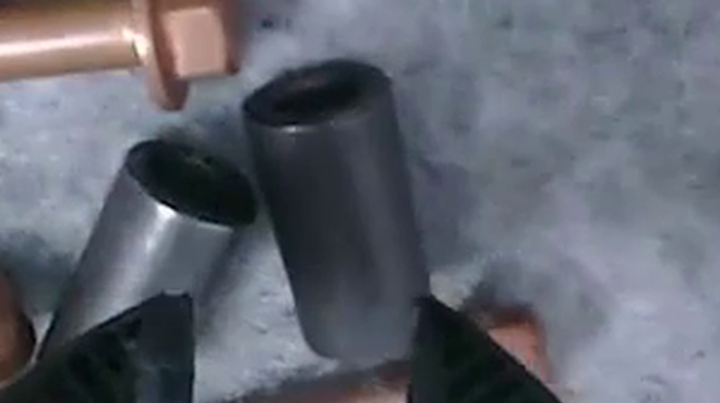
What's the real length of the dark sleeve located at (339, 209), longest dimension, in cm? approximately 4.0 cm
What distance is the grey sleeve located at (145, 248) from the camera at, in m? approximately 0.135 m
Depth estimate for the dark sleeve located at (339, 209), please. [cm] approximately 13.2 cm
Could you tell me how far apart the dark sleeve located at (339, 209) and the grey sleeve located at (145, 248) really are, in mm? approximately 25 mm
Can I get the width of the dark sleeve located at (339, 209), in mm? approximately 18 mm
